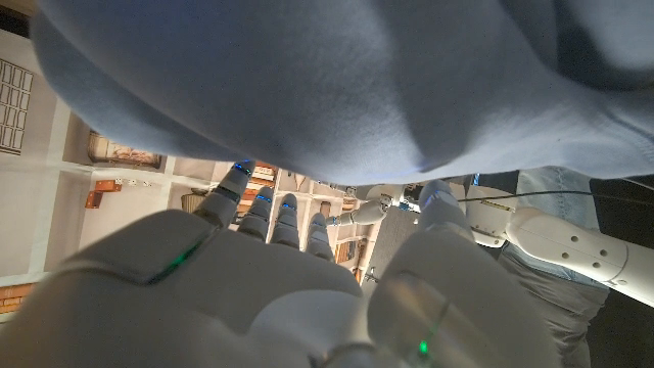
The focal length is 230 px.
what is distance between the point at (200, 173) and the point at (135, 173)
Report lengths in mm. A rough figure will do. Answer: Looks like 137 millimetres.
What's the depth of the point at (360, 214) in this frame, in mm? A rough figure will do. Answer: 440 millimetres from the camera.
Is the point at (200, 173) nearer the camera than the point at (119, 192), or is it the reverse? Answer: The point at (119, 192) sits closer.
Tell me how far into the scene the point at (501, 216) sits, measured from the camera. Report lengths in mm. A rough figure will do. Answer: It's about 333 millimetres away.
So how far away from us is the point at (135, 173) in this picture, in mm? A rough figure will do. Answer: Looks like 513 millimetres.
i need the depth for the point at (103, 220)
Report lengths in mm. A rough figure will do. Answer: 483 millimetres, roughly.
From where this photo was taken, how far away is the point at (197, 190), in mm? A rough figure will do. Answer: 614 millimetres from the camera.
